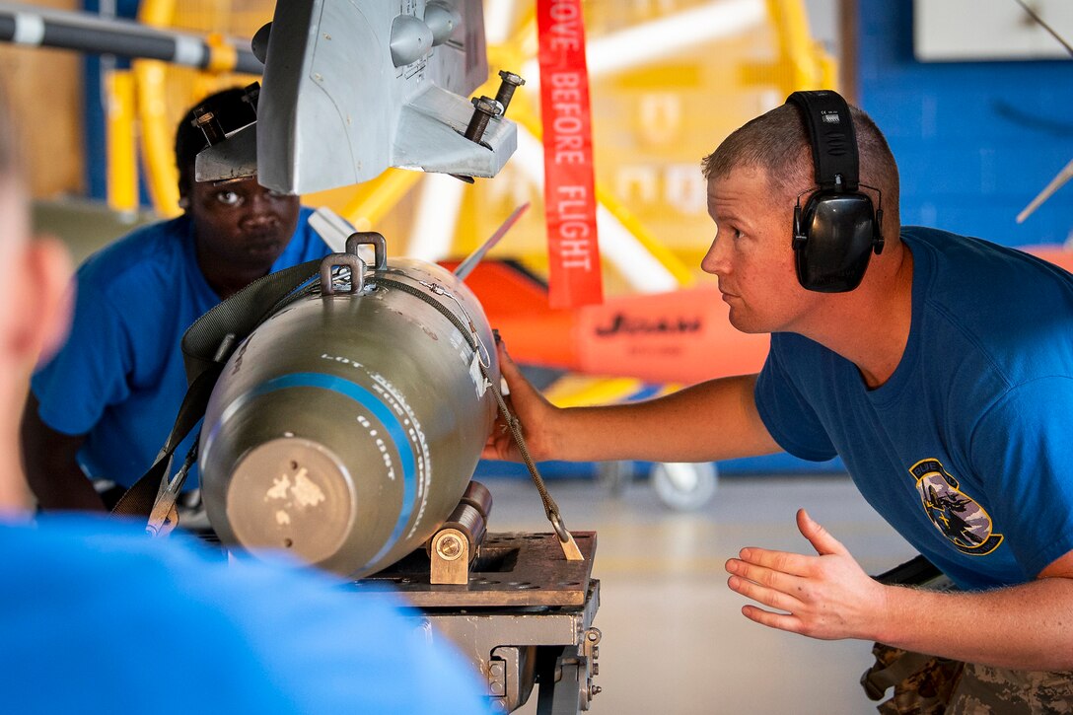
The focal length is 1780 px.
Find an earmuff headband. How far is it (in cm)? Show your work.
Location: (829, 138)
Edges: (816, 92), (845, 190)
Size in the image = √((845 - 816)² + (190 - 92)²) = 102 px
True size ≈ 10.8 cm
Distance = focal length · true size / size in the image = 1780 · 10.8 / 102 = 188.5 cm
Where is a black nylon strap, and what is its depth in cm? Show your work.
Location: (210, 362)
Edges: (118, 514), (307, 261)
Size in the image = √((307 - 118)² + (514 - 261)²) = 316 px
True size ≈ 33.2 cm
Distance = focal length · true size / size in the image = 1780 · 33.2 / 316 = 187.0 cm
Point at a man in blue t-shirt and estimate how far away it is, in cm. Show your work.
Location: (151, 321)
Edges: (41, 508), (254, 115)
Size in the image = √((254 - 41)² + (508 - 115)²) = 447 px
True size ≈ 58.7 cm
Distance = focal length · true size / size in the image = 1780 · 58.7 / 447 = 233.7 cm
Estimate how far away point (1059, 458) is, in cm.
174.0
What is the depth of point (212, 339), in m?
1.873
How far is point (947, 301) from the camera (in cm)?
186.7
